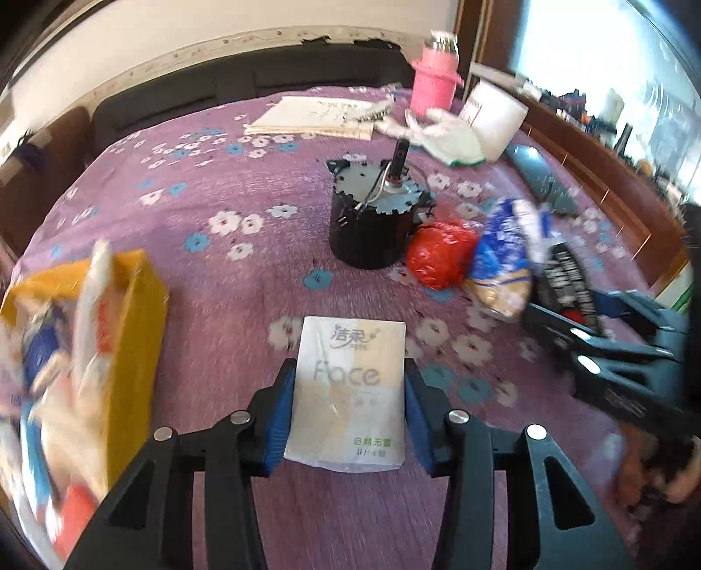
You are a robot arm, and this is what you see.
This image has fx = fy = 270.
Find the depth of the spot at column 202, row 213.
20.9 cm

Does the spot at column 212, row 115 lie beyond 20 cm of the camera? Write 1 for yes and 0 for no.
1

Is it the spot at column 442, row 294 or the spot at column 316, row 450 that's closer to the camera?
the spot at column 316, row 450

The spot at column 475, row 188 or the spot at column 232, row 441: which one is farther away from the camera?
the spot at column 475, row 188

